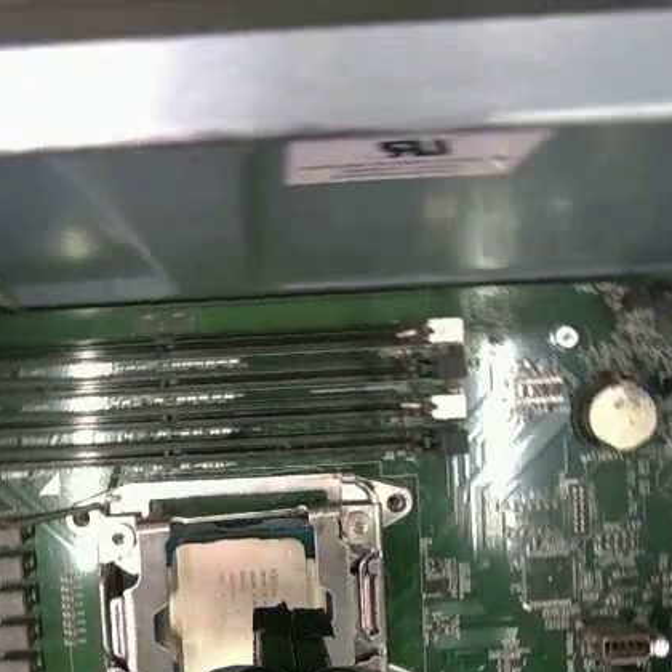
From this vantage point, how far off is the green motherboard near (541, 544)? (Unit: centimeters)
19.1 centimeters

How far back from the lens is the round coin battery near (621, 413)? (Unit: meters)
0.183 meters

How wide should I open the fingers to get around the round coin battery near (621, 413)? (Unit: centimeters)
2.3 centimeters

